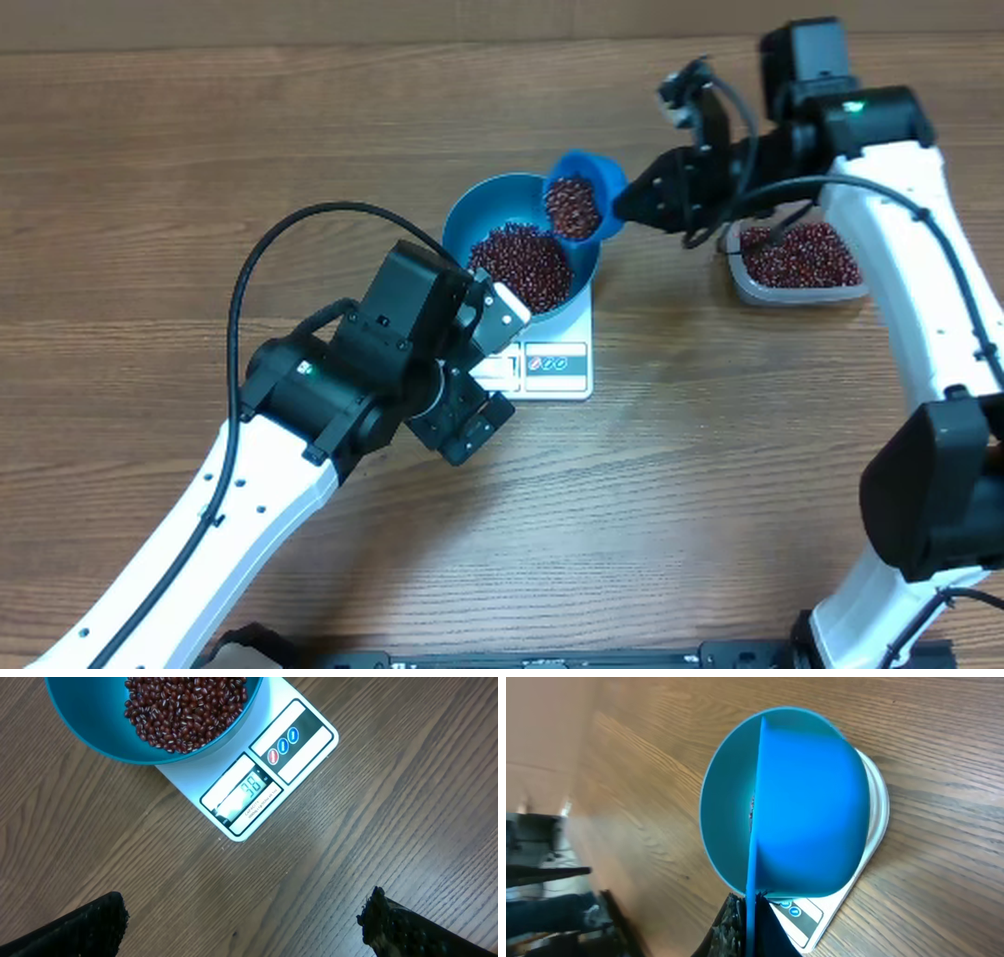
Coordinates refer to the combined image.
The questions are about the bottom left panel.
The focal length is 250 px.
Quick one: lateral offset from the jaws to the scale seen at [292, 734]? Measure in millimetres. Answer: 42 mm right.
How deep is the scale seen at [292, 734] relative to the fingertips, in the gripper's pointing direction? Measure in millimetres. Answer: 190 mm.
